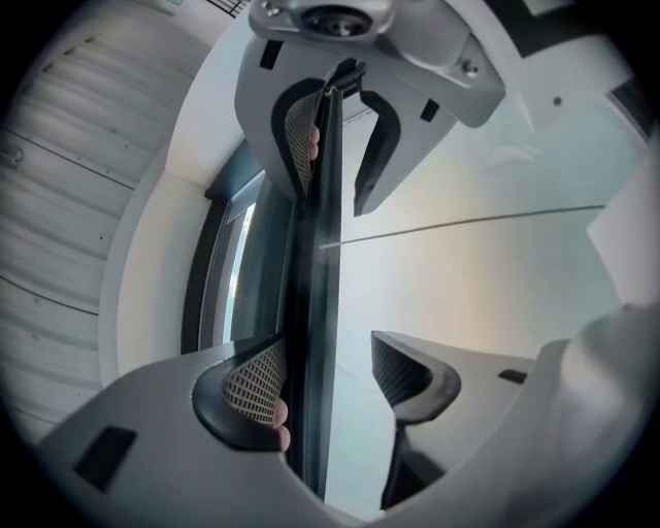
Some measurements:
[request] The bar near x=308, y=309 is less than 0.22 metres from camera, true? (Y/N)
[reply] Y
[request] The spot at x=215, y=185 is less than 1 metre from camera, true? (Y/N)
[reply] Y
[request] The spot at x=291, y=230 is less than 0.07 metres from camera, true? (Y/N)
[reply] N
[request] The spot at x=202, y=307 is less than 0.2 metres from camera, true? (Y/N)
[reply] N
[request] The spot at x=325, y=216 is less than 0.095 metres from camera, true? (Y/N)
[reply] N
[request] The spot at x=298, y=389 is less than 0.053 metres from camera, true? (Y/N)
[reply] N
